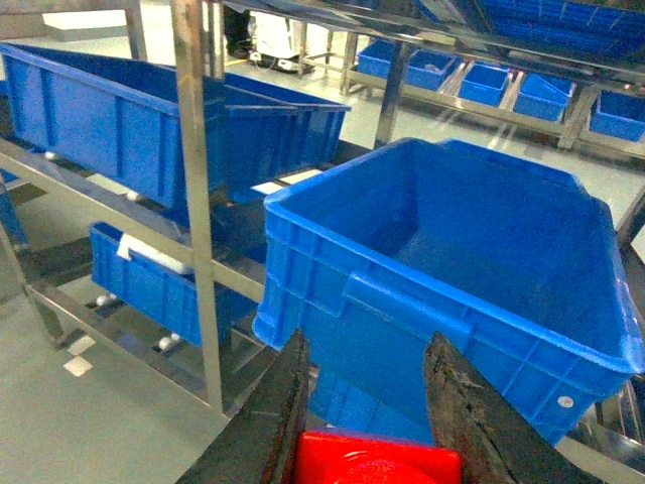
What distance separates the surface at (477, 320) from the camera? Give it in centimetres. about 30.3 cm
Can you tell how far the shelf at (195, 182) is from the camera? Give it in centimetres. about 53.6 cm
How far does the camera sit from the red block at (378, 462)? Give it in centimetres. about 6.9 cm
